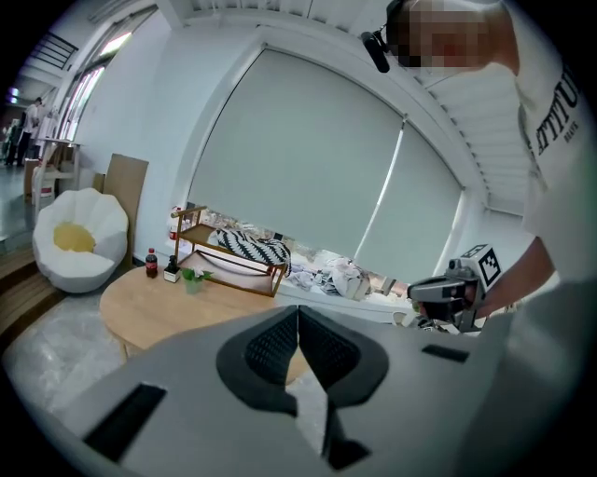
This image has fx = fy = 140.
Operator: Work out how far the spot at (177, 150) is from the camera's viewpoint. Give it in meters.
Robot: About 0.771 m from the camera.
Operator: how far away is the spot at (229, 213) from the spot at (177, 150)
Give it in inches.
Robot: Estimated: 26.5 in.
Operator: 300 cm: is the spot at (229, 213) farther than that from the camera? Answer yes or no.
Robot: no
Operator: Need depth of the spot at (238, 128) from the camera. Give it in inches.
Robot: The depth is 38.5 in.
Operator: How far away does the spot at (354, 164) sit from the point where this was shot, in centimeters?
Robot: It's roughly 119.0 cm from the lens.
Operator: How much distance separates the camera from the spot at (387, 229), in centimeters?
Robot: Maybe 141.1 cm.
